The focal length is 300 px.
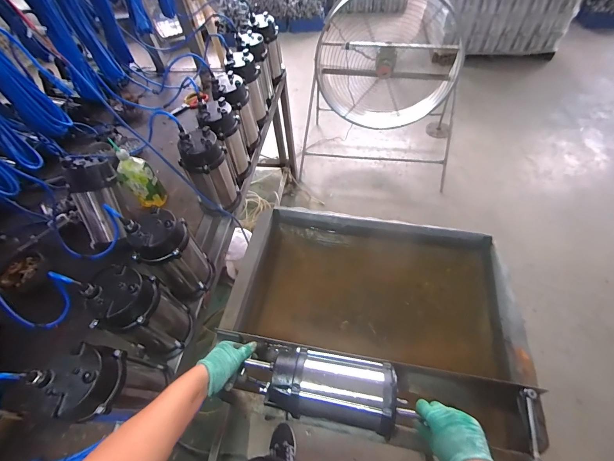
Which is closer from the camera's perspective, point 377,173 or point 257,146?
point 257,146

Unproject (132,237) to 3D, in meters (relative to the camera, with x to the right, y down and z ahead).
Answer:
(-0.386, 0.015, 0.666)

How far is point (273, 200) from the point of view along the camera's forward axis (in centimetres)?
194.4

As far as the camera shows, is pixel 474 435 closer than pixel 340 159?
Yes

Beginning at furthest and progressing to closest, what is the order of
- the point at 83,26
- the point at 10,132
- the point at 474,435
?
the point at 83,26
the point at 10,132
the point at 474,435

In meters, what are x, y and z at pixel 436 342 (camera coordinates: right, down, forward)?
(0.383, 0.332, 0.891)

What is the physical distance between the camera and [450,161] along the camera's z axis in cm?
216.6

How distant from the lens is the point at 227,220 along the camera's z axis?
0.992 meters

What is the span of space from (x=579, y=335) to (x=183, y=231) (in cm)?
180.1

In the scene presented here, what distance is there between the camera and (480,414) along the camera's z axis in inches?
30.15

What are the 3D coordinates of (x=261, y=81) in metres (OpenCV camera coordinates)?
(-0.182, -0.590, 1.193)

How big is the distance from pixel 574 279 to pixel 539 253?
8.55 inches

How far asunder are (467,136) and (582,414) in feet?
5.916

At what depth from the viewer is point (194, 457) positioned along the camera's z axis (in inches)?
51.11

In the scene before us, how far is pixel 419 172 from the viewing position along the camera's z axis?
2.017 metres

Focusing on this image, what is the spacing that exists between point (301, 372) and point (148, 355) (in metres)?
0.417

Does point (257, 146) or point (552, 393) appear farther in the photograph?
point (552, 393)

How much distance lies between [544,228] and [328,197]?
1.303 m

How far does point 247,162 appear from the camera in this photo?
1.091m

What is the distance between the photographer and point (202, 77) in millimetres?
1406

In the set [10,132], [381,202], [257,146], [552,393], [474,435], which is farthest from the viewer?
[381,202]

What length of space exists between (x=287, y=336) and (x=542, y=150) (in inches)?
84.45

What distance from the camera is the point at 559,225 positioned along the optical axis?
1765mm
